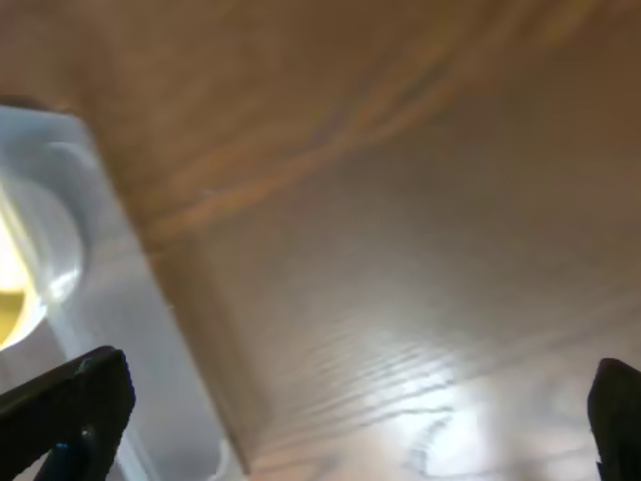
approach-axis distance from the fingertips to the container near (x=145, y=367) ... 0.199 m
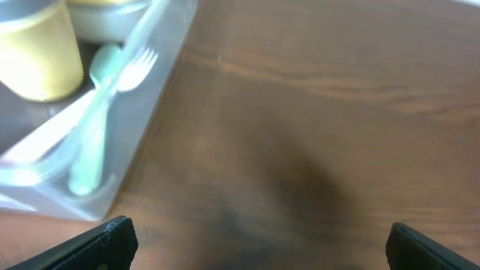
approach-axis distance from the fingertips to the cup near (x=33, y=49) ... 0.131 m
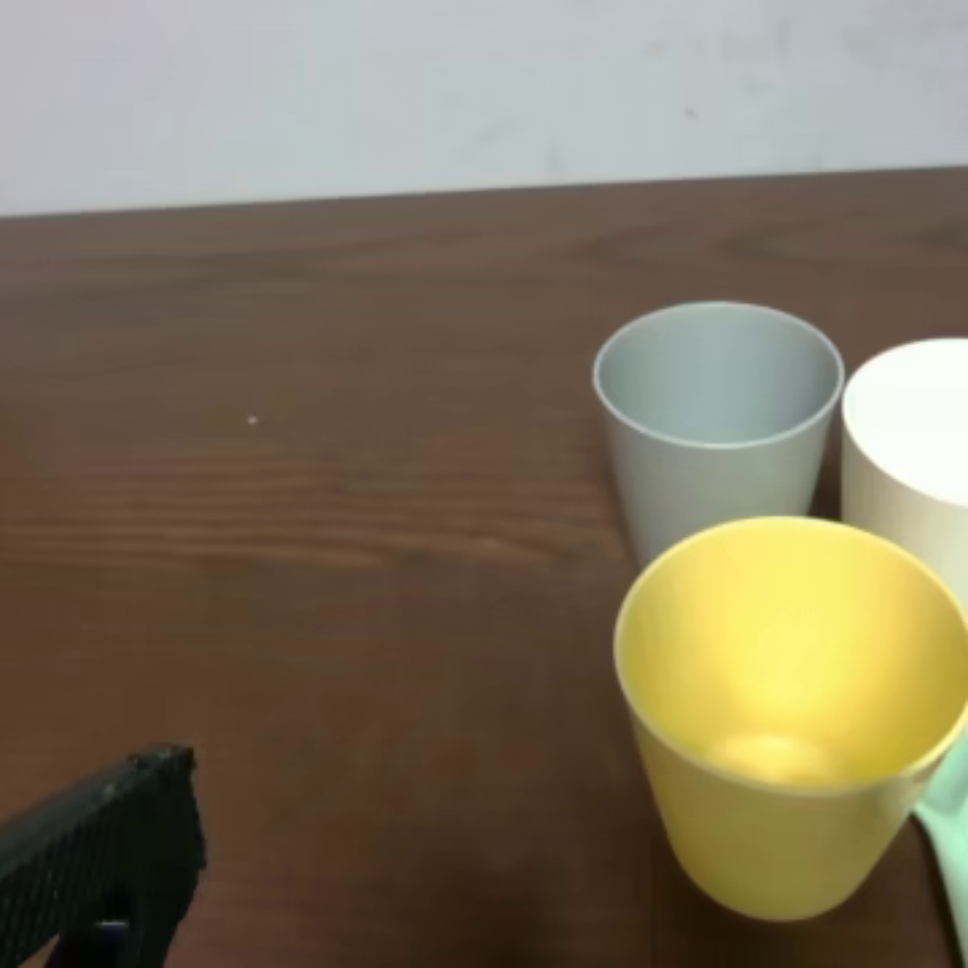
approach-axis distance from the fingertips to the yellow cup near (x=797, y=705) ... 0.126 m
